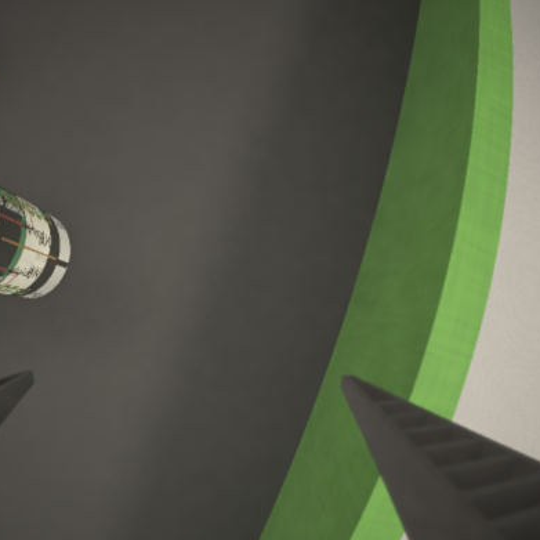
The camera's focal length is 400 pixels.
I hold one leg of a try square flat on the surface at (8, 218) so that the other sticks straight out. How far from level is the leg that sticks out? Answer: 0 degrees.
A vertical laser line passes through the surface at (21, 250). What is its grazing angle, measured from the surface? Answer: 0 degrees.
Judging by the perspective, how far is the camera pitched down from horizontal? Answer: 81 degrees.
